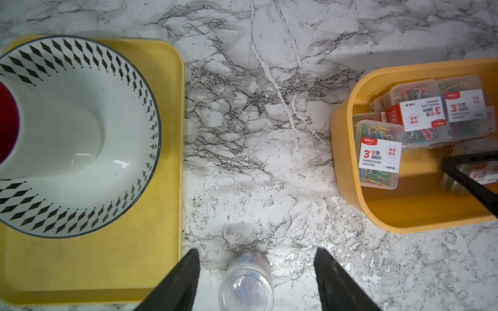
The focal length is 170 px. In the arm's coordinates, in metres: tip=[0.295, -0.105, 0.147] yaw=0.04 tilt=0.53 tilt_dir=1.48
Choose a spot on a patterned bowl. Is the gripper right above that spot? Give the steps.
Patterned bowl: at (129, 80)
Where the gripper would land: (247, 205)
Error right in the picture ≈ -0.136 m
Error up in the picture ≈ 0.141 m
Picture right, in the arm's axes = (cos(yaw), sin(yaw)) = (cos(0.04), sin(0.04)) = (0.999, 0.040)
Picture up, in the arm's axes = (-sin(yaw), cos(yaw)) = (-0.040, 0.999)
Move = error right · picture right + error up · picture up = -0.136 · (0.999, 0.040) + 0.141 · (-0.040, 0.999) = (-0.142, 0.135) m
Goal = tip + move = (0.295, -0.105) + (-0.142, 0.135) = (0.153, 0.030) m
Distance to move = √((-0.142)² + 0.135²) = 0.196 m
Lined up (within 0.02 m)? 0.196 ≥ 0.02, so no
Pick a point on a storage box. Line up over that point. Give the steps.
Storage box: at (347, 161)
Where the gripper would land: (247, 205)
Error right in the picture ≈ 0.107 m
Error up in the picture ≈ 0.052 m
Picture right, in the arm's axes = (cos(yaw), sin(yaw)) = (cos(0.04), sin(0.04)) = (0.999, 0.040)
Picture up, in the arm's axes = (-sin(yaw), cos(yaw)) = (-0.040, 0.999)
Move = error right · picture right + error up · picture up = 0.107 · (0.999, 0.040) + 0.052 · (-0.040, 0.999) = (0.105, 0.056) m
Goal = tip + move = (0.295, -0.105) + (0.105, 0.056) = (0.400, -0.049) m
Distance to move = √(0.105² + 0.056²) = 0.119 m
Lined up before the move (within 0.02 m)? 0.119 ≥ 0.02, so no
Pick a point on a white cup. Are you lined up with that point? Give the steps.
White cup: at (54, 129)
Where the gripper would land: (247, 205)
Error right in the picture ≈ -0.176 m
Error up in the picture ≈ 0.079 m
Picture right, in the arm's axes = (cos(yaw), sin(yaw)) = (cos(0.04), sin(0.04)) = (0.999, 0.040)
Picture up, in the arm's axes = (-sin(yaw), cos(yaw)) = (-0.040, 0.999)
Move = error right · picture right + error up · picture up = -0.176 · (0.999, 0.040) + 0.079 · (-0.040, 0.999) = (-0.179, 0.072) m
Goal = tip + move = (0.295, -0.105) + (-0.179, 0.072) = (0.116, -0.033) m
Distance to move = √((-0.179)² + 0.072²) = 0.193 m
Lined up (within 0.02 m)? 0.193 ≥ 0.02, so no
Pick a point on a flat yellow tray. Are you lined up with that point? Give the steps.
Flat yellow tray: at (108, 269)
Where the gripper would land: (247, 205)
Error right in the picture ≈ -0.174 m
Error up in the picture ≈ -0.071 m
Picture right, in the arm's axes = (cos(yaw), sin(yaw)) = (cos(0.04), sin(0.04)) = (0.999, 0.040)
Picture up, in the arm's axes = (-sin(yaw), cos(yaw)) = (-0.040, 0.999)
Move = error right · picture right + error up · picture up = -0.174 · (0.999, 0.040) + (-0.071) · (-0.040, 0.999) = (-0.171, -0.078) m
Goal = tip + move = (0.295, -0.105) + (-0.171, -0.078) = (0.124, -0.183) m
Distance to move = √((-0.171)² + (-0.078)²) = 0.188 m
Lined up (within 0.02 m)? 0.188 ≥ 0.02, so no
